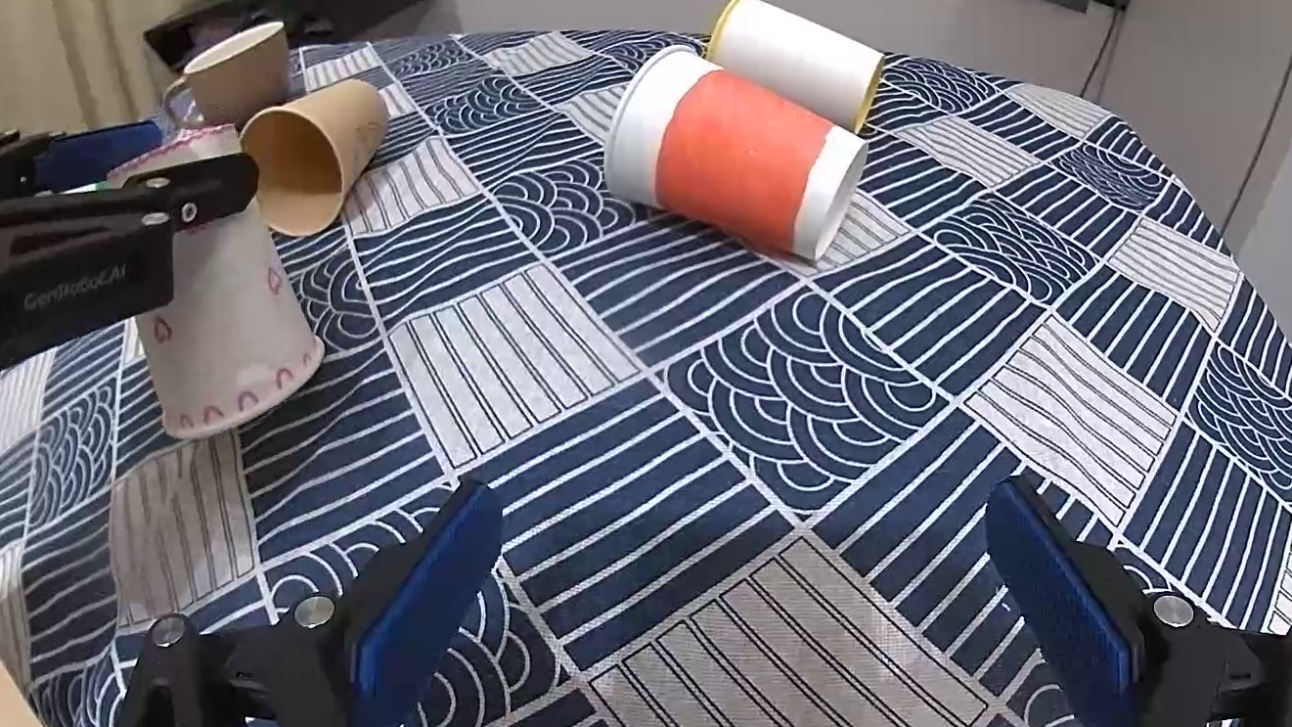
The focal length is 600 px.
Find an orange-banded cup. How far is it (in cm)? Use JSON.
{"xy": [701, 143], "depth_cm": 22.1}
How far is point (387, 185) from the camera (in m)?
0.284
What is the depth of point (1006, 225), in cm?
28.2
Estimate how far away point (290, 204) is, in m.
0.258
